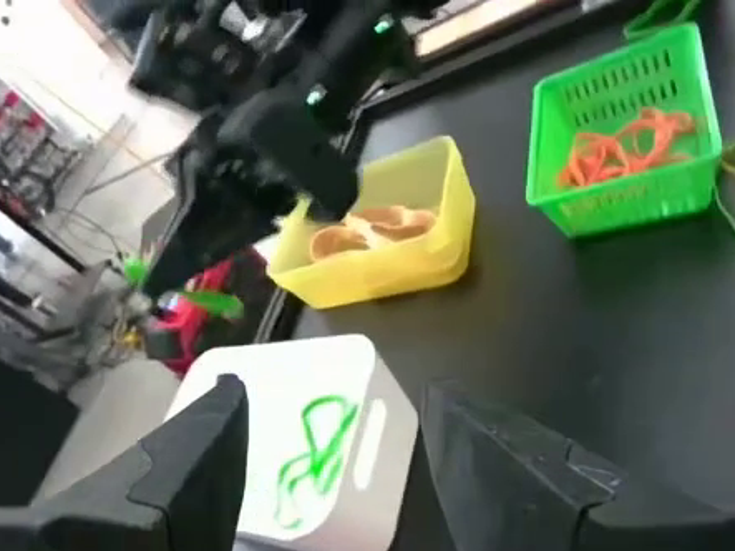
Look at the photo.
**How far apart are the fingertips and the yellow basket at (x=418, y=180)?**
44.8cm.

